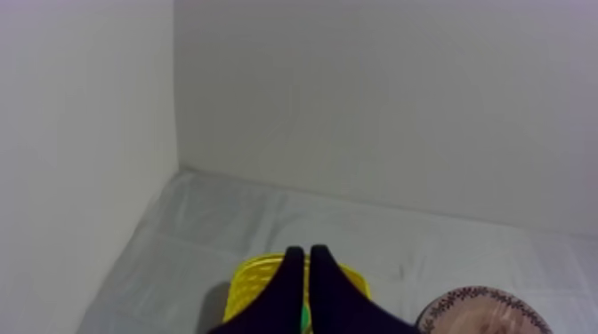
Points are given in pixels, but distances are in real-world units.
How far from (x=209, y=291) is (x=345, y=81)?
45.6 centimetres

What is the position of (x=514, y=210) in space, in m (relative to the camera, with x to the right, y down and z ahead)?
(0.532, 0.100, 0.722)

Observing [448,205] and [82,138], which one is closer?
[82,138]

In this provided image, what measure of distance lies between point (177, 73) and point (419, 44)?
19.33 inches

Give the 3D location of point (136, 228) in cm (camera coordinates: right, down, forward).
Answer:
(-32.4, 11.7, 63.0)

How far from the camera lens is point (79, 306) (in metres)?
0.445

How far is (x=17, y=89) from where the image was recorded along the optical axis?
0.286 metres

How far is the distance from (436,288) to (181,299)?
18.18 inches

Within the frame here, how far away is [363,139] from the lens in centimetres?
69.6

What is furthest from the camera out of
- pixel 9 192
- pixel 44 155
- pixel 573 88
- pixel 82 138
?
pixel 573 88

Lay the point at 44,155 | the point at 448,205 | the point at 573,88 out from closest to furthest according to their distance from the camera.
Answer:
the point at 44,155 → the point at 573,88 → the point at 448,205

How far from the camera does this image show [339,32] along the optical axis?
59.0cm

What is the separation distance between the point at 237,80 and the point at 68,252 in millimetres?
453

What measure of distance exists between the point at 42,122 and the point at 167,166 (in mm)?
401

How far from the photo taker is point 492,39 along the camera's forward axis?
0.541 meters

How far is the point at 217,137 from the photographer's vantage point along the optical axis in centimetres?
74.9

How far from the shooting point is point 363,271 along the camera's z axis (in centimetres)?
61.9

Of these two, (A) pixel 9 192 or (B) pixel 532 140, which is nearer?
(A) pixel 9 192

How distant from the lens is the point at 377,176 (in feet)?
2.420

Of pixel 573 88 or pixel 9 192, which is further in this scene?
pixel 573 88

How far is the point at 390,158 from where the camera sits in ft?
2.325

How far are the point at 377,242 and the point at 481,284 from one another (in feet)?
0.791

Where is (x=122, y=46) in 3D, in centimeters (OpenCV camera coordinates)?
(-28.4, -20.0, 47.9)
